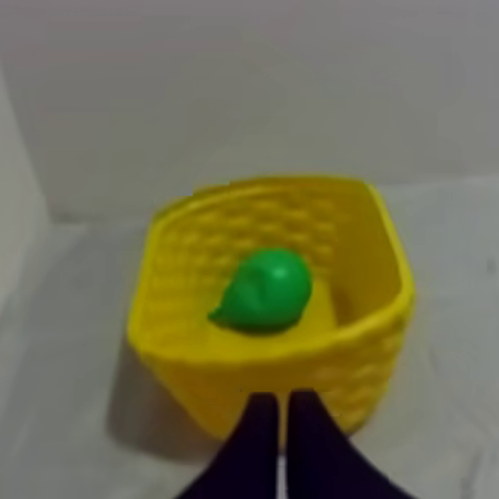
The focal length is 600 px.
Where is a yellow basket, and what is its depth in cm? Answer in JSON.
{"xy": [317, 216], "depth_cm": 53.8}
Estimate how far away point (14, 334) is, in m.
0.586
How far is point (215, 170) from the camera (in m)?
0.713
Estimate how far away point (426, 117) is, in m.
0.667
